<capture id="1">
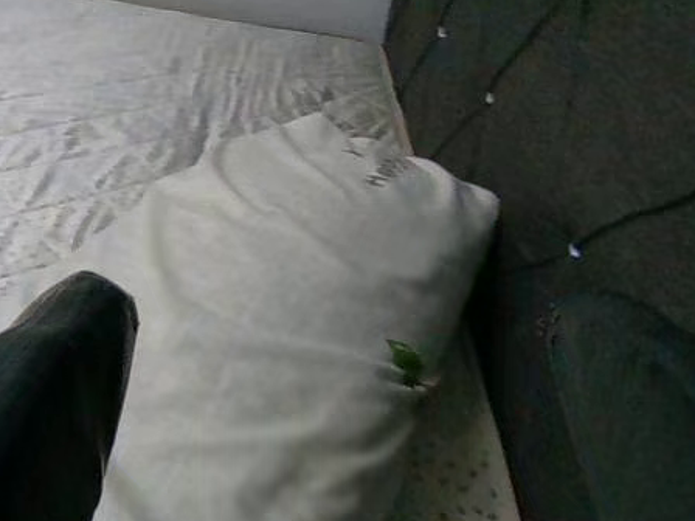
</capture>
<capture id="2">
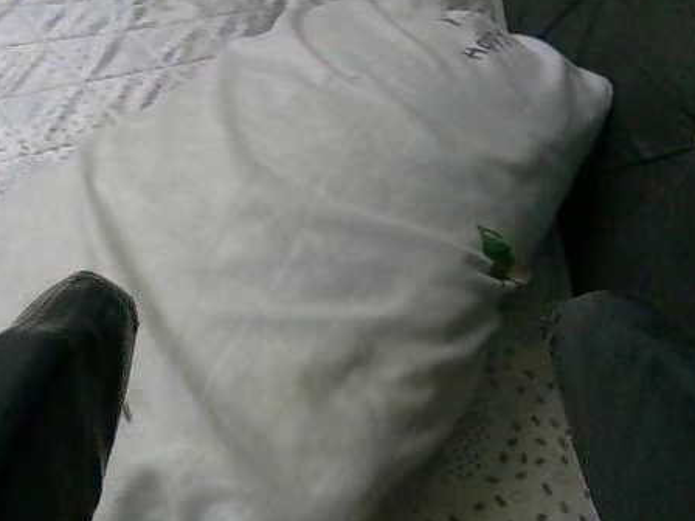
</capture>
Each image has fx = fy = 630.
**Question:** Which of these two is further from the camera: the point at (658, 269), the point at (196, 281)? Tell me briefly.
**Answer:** The point at (658, 269) is the more distant one.

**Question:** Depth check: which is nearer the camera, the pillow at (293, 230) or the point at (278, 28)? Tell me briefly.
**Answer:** Going with the pillow at (293, 230).

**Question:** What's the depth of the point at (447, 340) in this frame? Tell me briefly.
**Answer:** Close to 36 centimeters.

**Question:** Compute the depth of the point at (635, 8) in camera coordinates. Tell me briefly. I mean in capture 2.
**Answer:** Estimated at 61 centimeters.

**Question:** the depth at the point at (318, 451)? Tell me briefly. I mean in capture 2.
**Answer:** Around 29 centimeters.

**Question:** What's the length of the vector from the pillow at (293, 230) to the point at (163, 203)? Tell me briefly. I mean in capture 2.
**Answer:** ~8 centimeters

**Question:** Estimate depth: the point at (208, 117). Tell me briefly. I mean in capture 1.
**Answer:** Roughly 99 centimeters from the viewpoint.

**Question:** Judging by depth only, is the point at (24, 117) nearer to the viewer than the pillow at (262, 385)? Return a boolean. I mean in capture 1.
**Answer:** false

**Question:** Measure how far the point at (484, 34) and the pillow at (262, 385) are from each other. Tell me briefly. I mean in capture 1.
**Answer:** Roughly 58 centimeters in a straight line.

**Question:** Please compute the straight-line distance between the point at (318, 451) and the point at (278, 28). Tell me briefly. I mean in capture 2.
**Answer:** About 38 centimeters, straight-line.

